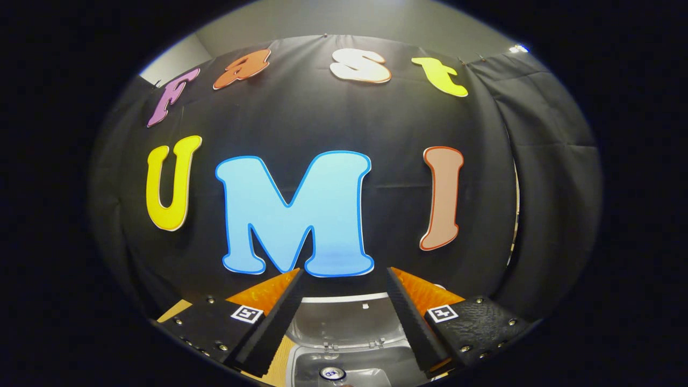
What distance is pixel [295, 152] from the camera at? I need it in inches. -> Approx. 13.2 inches
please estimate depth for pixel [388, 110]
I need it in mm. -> Approx. 367 millimeters
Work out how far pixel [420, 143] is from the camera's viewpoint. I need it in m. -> Approx. 0.371 meters
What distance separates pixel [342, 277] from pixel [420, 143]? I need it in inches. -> Approx. 16.0 inches
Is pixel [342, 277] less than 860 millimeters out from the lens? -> Yep
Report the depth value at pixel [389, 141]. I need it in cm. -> Approx. 36.0 centimeters
